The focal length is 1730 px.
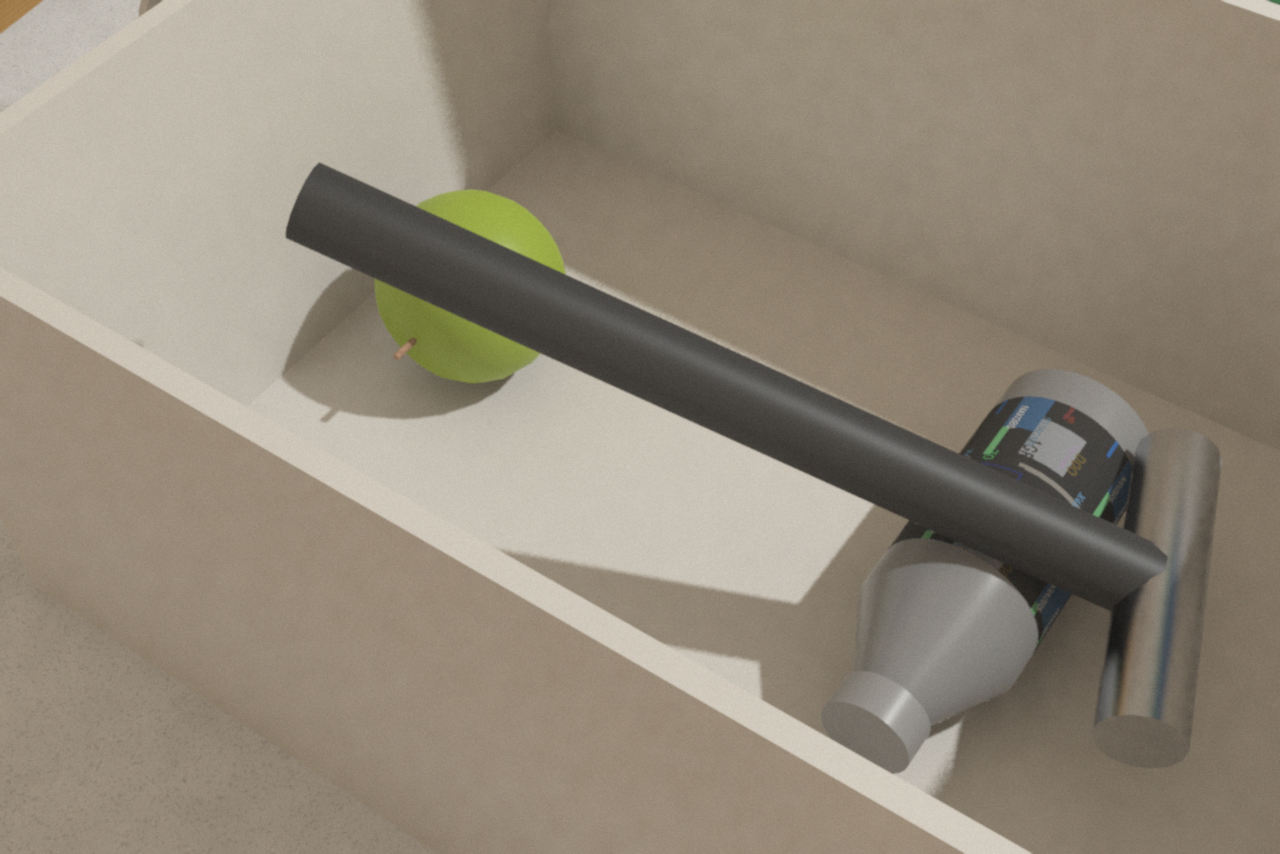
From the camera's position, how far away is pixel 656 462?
62.1cm

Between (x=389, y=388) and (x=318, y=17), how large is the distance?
14.1 cm

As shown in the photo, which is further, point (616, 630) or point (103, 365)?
point (103, 365)

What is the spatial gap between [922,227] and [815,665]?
184 mm

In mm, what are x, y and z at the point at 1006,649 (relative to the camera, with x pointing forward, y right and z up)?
(518, 110, -67)

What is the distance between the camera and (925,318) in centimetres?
66.7

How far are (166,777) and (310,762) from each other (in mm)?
46

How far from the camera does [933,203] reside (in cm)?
64.3

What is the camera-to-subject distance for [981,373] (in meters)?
0.648

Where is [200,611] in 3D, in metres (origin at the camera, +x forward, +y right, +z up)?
(0.510, -0.129, -0.054)

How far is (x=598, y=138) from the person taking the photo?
0.732 metres

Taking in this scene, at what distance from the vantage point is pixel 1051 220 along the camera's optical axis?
0.614 metres

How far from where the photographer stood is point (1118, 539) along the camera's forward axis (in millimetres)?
515

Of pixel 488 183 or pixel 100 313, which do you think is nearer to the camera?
pixel 100 313

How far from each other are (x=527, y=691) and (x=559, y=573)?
181 millimetres

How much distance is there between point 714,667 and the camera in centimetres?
56.4

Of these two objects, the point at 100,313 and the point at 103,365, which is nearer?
the point at 103,365
